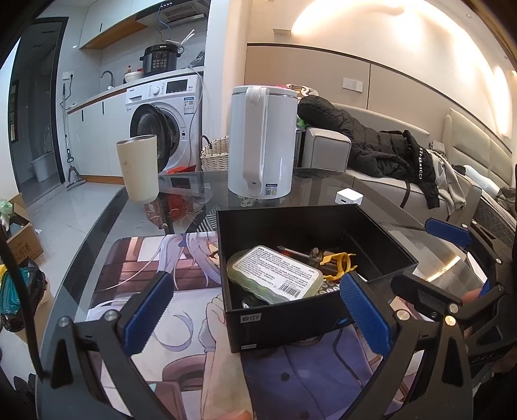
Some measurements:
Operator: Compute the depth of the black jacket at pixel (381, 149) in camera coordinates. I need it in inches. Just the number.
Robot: 38
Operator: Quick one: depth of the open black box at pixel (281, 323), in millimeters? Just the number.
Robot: 121
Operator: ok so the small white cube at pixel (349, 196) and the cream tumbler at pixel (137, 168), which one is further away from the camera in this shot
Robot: small white cube
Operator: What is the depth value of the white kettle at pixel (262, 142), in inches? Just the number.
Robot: 12
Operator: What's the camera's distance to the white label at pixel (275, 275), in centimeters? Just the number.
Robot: 17
